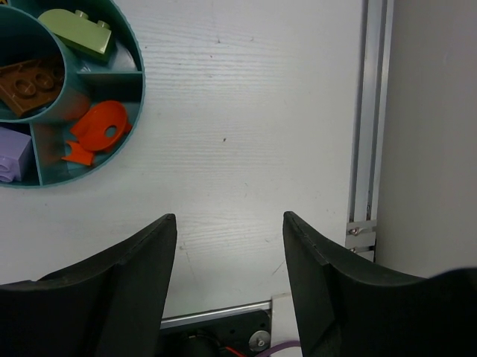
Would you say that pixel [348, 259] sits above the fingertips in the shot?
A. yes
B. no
B

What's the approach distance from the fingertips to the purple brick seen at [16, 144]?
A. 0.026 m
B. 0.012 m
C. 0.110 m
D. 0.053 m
D

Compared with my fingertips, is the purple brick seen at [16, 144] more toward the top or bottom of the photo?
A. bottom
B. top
B

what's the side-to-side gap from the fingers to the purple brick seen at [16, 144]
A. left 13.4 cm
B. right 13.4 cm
A

